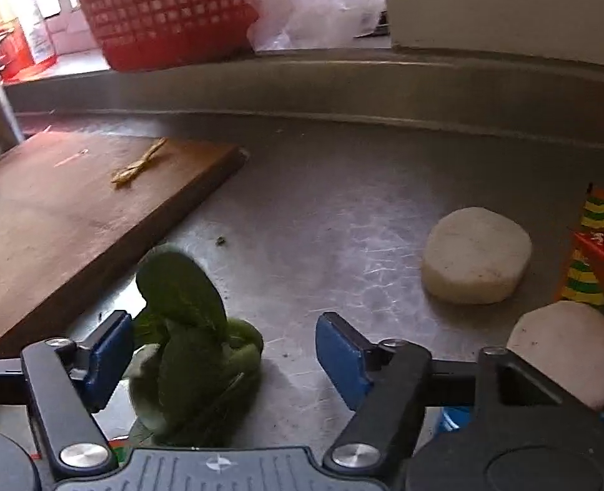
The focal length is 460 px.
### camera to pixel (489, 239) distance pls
Pixel (489, 239) sits 0.184 metres from the camera.

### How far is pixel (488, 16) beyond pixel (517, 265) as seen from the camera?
Behind pixel (517, 265), at a greater camera distance, sits pixel (488, 16), by 0.079 metres.

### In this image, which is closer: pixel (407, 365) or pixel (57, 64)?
Comparing pixel (407, 365) and pixel (57, 64), the smaller distance from the camera belongs to pixel (407, 365).

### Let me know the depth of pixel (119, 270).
The range from the camera to pixel (119, 270) is 0.224 metres.

